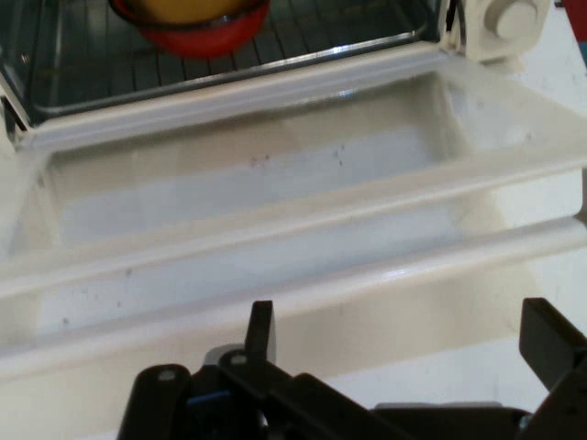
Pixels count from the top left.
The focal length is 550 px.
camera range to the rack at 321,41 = 55.3cm
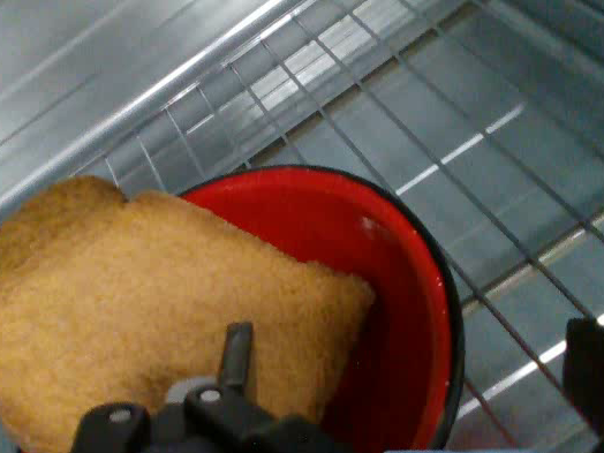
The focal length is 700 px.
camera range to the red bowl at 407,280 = 22.4cm
